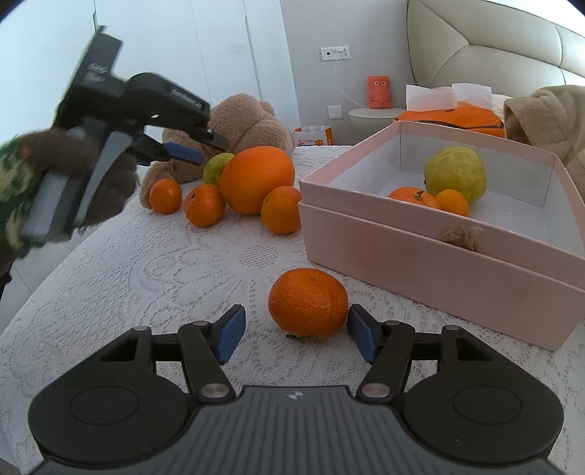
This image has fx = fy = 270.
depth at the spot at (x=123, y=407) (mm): 43
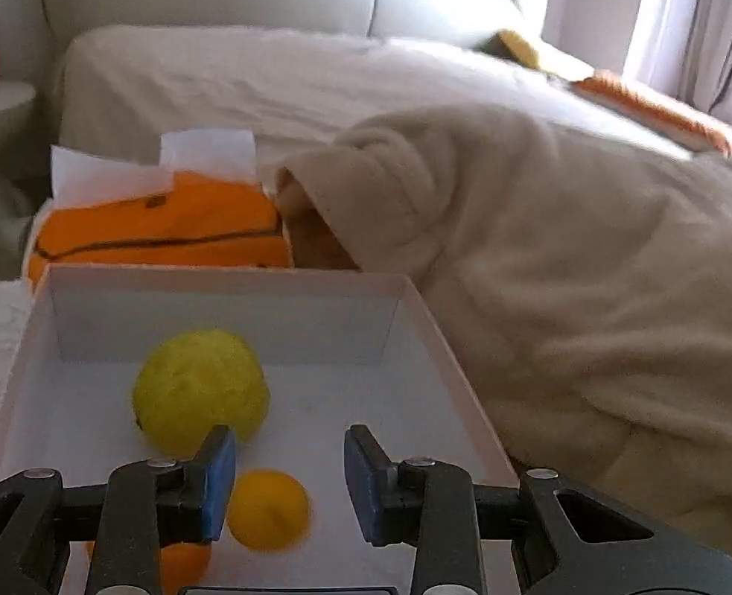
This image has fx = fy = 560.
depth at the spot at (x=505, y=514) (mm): 93
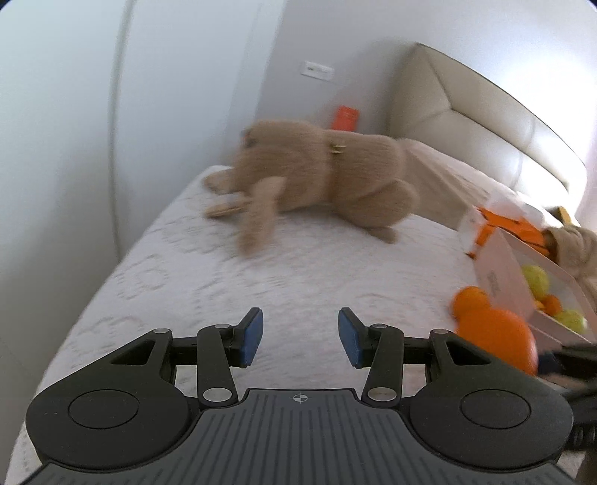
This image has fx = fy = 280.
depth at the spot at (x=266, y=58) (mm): 1275
